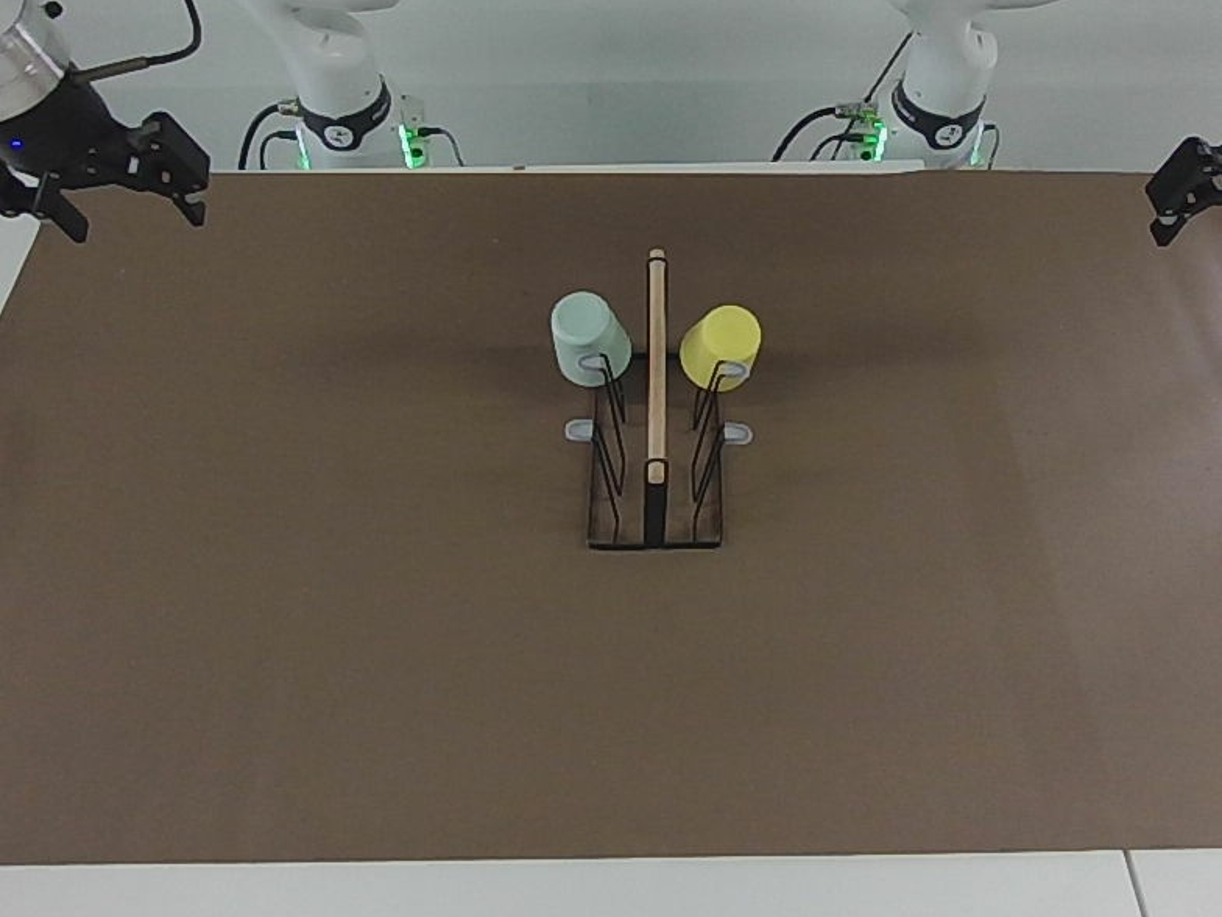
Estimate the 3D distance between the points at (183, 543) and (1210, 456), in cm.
106.0
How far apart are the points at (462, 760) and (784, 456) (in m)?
0.431
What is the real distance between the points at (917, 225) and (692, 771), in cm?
71.3
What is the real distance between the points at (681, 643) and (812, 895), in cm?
23.0
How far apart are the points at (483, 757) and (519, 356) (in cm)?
42.7
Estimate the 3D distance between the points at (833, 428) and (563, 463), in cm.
29.1
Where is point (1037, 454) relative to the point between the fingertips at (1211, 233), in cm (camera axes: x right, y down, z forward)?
-4.6, 20.3, 23.4
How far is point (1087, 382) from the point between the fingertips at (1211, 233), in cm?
31.8
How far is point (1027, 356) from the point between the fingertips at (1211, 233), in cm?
32.5
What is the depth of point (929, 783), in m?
0.822
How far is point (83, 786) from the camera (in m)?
0.808
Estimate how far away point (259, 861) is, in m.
0.777
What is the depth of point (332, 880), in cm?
77.1
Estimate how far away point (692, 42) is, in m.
1.836
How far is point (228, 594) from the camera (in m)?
0.905
